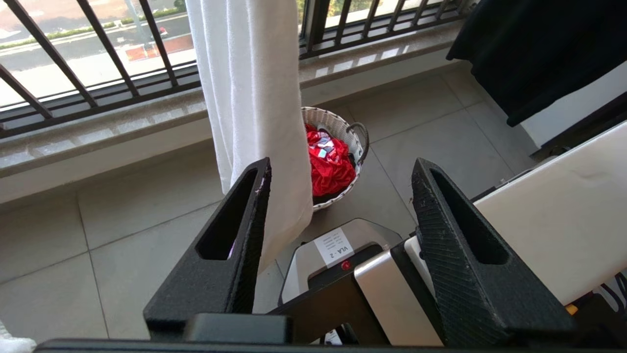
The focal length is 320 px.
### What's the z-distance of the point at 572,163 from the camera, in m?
0.206m

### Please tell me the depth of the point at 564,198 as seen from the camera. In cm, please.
21.9cm

